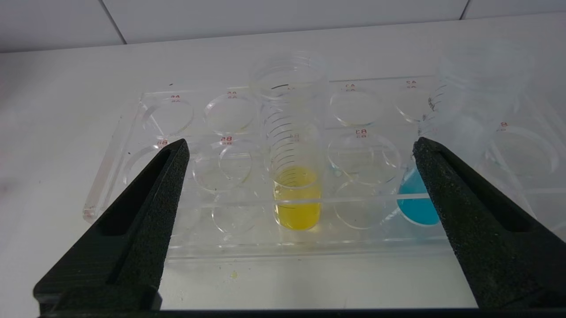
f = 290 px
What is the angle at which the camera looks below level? Roughly 56°.
